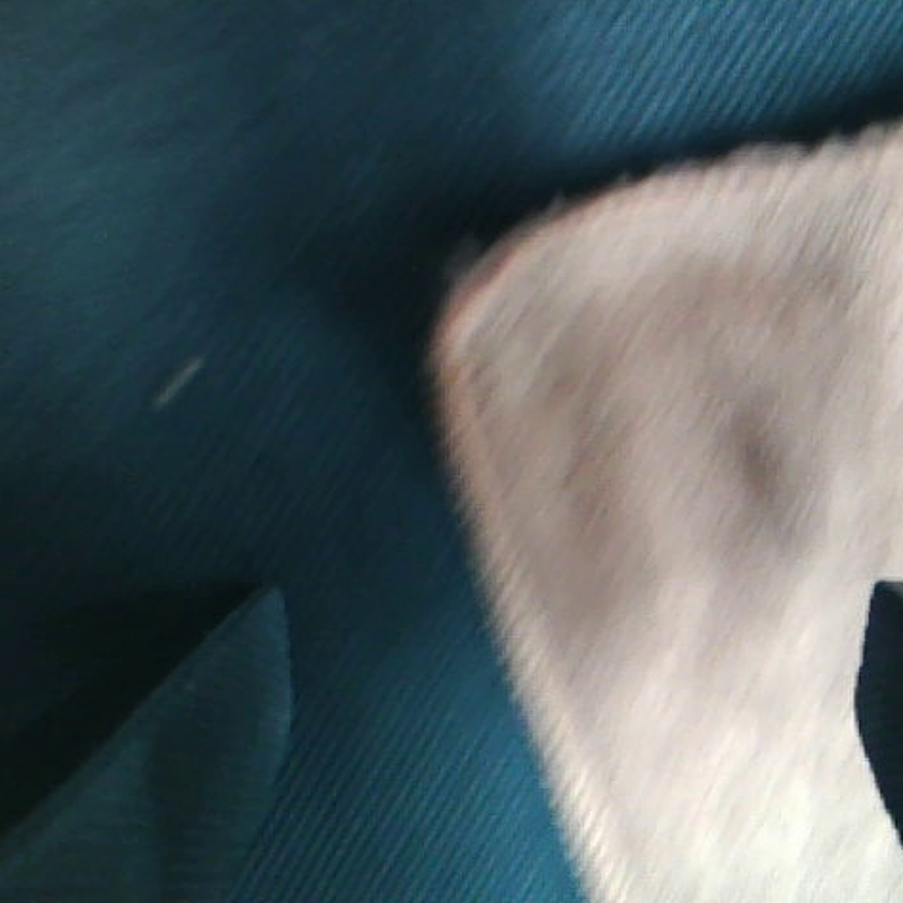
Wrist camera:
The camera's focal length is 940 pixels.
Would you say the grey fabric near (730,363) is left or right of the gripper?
Hmm, right.

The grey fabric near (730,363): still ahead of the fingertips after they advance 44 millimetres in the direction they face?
no

